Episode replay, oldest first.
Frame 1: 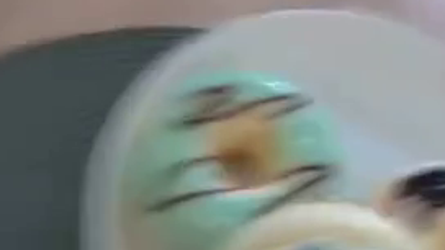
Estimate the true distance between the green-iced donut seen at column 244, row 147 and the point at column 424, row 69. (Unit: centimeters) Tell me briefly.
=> Approximately 10.7 cm.
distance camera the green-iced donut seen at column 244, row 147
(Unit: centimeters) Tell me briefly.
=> Approximately 20.4 cm.
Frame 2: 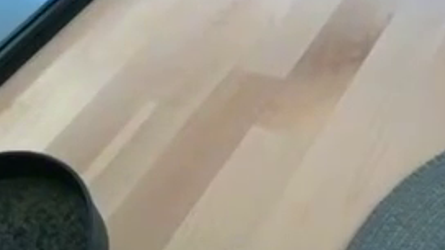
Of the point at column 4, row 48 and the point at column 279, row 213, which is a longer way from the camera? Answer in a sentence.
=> I'd go with the point at column 4, row 48.
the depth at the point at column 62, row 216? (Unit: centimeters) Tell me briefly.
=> Estimated at 24.9 cm.
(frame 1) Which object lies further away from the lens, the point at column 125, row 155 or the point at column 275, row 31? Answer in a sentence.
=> The point at column 275, row 31 is more distant.
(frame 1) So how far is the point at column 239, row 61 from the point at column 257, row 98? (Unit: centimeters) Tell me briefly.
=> Estimated: 2.6 cm.
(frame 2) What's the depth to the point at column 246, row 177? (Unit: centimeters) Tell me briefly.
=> Approximately 34.8 cm.
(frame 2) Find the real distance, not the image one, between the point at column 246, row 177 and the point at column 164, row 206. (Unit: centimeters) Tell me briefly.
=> Close to 5.7 cm.
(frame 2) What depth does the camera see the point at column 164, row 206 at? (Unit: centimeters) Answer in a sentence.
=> I'd estimate 34.4 cm.
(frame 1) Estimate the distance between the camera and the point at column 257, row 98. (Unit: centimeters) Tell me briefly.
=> Depth: 20.8 cm.
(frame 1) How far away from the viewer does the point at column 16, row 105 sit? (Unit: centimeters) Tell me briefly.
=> Roughly 23.1 cm from the viewpoint.
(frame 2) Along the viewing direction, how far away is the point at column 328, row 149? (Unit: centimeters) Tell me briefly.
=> Looks like 35.2 cm.
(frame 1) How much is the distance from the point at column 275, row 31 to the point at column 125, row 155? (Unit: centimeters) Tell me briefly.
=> Approximately 9.5 cm.
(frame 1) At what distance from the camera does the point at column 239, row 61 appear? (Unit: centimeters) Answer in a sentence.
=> Its depth is about 22.7 cm.
